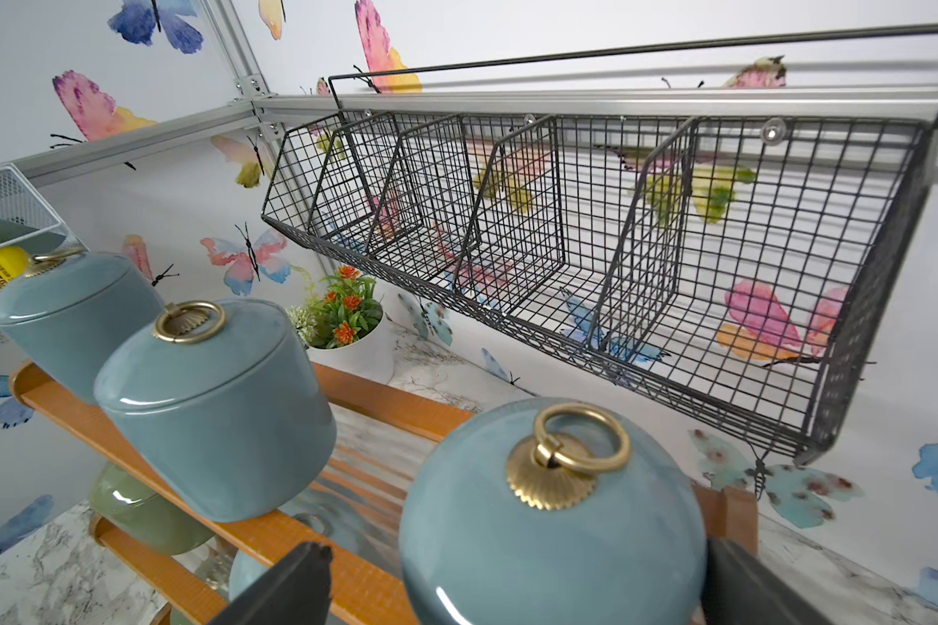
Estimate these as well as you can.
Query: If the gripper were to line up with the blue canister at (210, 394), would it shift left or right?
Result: left
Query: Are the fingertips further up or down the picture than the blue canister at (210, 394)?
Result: down
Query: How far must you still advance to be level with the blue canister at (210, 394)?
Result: about 6.5 cm
